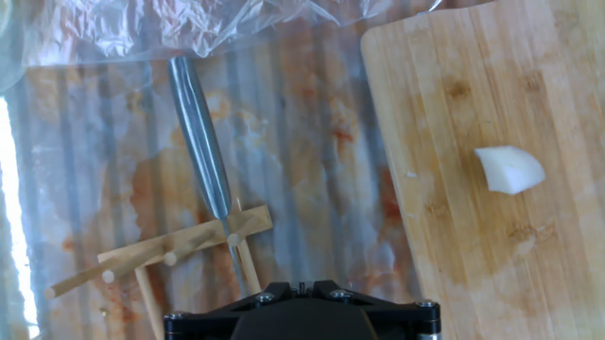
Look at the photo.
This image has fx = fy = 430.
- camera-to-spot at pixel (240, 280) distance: 38 centimeters
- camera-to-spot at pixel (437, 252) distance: 36 centimeters
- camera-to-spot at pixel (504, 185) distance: 32 centimeters
